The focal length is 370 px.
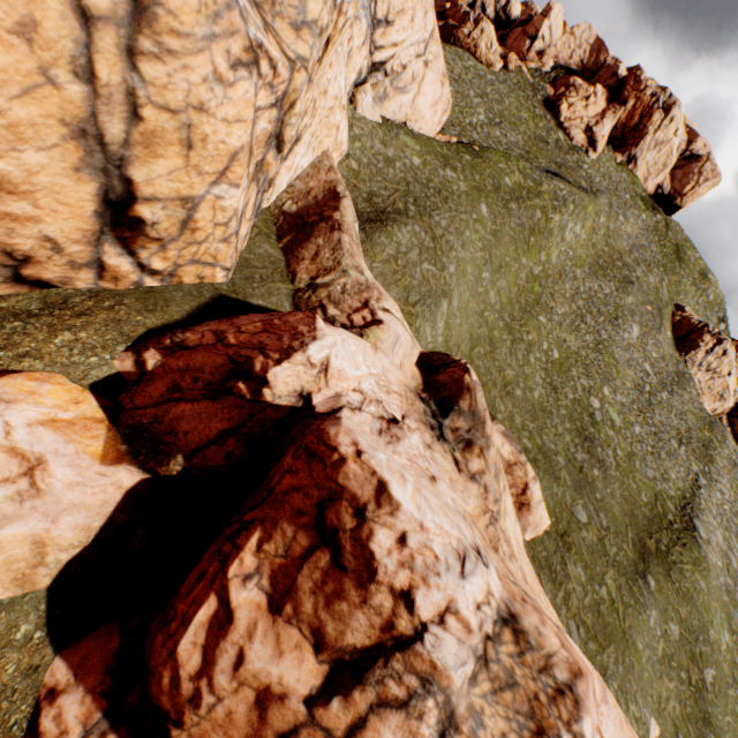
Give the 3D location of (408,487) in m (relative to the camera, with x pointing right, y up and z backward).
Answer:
(1.05, -3.13, -9.77)

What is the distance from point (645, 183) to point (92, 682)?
8854 centimetres

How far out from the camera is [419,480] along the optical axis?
13.2 meters

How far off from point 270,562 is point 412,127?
34.1 meters

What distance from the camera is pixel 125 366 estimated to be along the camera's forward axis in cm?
1216

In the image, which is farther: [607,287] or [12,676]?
[607,287]

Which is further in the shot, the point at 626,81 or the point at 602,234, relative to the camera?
the point at 626,81

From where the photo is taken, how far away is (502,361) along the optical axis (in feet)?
93.6

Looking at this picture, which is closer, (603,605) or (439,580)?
(439,580)

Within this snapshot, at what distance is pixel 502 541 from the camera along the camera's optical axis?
49.7 ft

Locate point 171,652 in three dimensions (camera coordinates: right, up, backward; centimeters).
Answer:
(-426, -609, -794)

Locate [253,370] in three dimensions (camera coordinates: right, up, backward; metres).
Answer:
(-3.66, -0.05, -11.64)

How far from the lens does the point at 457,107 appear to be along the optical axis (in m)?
48.1

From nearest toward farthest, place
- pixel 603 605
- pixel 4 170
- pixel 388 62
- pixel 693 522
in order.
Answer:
pixel 4 170 < pixel 603 605 < pixel 388 62 < pixel 693 522

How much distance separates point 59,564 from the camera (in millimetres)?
9016

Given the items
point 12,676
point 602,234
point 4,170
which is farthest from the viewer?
point 602,234

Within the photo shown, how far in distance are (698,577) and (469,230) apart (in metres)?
30.6

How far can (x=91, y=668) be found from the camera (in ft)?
27.6

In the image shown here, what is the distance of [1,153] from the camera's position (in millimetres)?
8266

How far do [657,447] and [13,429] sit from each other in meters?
46.5

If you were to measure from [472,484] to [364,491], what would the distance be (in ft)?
29.2

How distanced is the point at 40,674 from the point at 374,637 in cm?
740

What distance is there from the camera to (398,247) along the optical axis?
22.6 m
